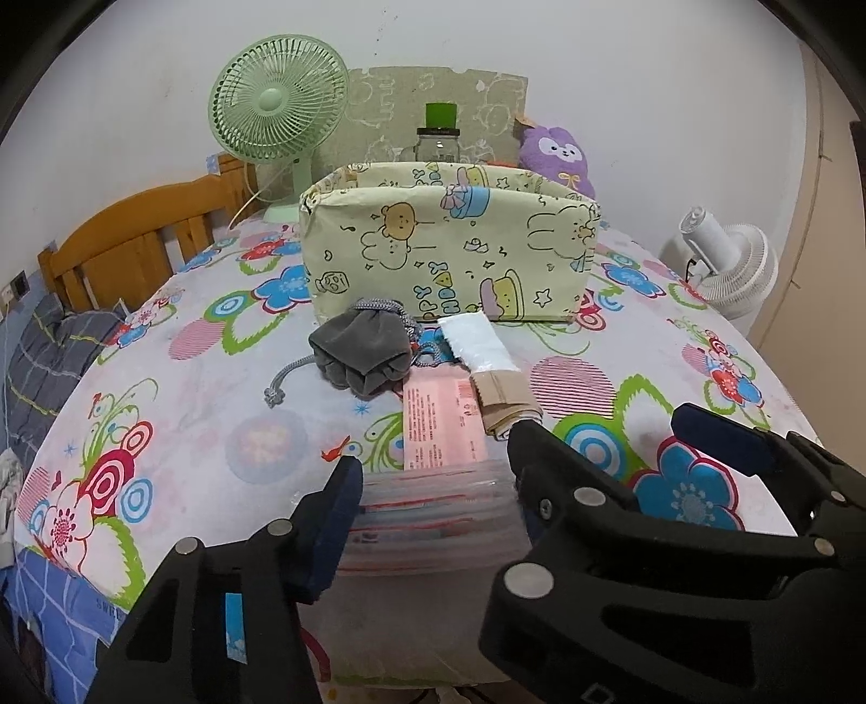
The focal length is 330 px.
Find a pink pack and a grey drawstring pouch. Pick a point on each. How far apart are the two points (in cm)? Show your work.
Pink pack: pixel (441, 428), depth: about 15.7 cm
Grey drawstring pouch: pixel (360, 352), depth: about 16.5 cm
Offset in the image plane: about 5.5 cm
Depth offset = 16.5 - 15.7 = 0.8 cm
Distance = sqrt(offset in the image plane^2 + depth offset^2) = sqrt(5.5^2 + 0.8^2) = 5.6 cm
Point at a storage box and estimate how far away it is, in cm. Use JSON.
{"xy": [450, 255], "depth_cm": 19.9}
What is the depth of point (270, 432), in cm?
16.2
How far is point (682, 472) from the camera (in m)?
0.145
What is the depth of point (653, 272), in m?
0.364
